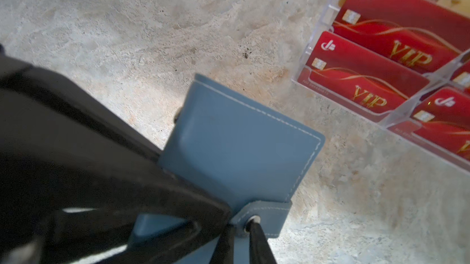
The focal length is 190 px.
To line up with the gripper, the red credit cards at (361, 82) should be shifted sideways, as seen in the image, to the left.
With the red credit cards at (361, 82) as the reference, the snap tab strap at (266, 216) lies to the left in the picture.
Pushing the snap tab strap at (266, 216) to the red credit cards at (361, 82) moves it, in depth from the camera, farther
compared to the red credit cards at (361, 82), the slate-blue card holder at (241, 143) is more to the left in this shot.
